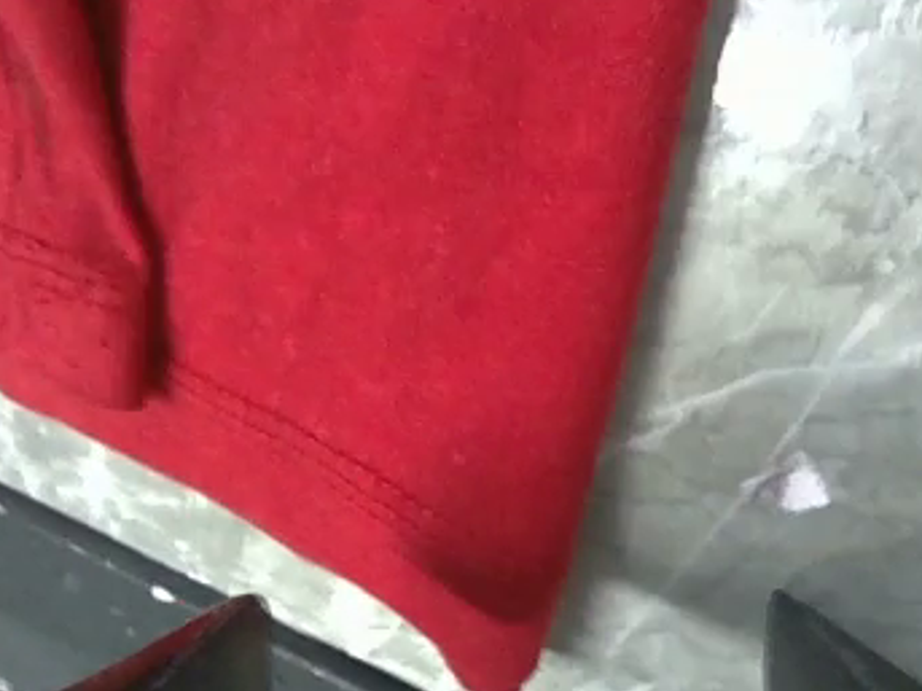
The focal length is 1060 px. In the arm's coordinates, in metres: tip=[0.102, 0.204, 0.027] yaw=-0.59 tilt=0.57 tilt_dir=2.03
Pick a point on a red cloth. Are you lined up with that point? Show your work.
Red cloth: at (264, 159)
Where the gripper would land: (549, 582)
Offset right in the picture ≈ -0.048 m
Offset up in the picture ≈ 0.055 m
Picture right, in the arm's axes = (cos(yaw), sin(yaw)) = (cos(-0.59), sin(-0.59)) = (0.831, -0.556)
Picture up, in the arm's axes = (-sin(yaw), cos(yaw)) = (0.556, 0.831)
Move = offset right * picture right + offset up * picture up = -0.048 * (0.831, -0.556) + 0.055 * (0.556, 0.831) = (-0.009, 0.072) m
Goal = tip + move = (0.102, 0.204) + (-0.009, 0.072) = (0.093, 0.276) m
Distance to move = sqrt((-0.009)^2 + 0.072^2) = 0.073 m
Lined up (within 0.02 m)? 0.073 >= 0.02, so no
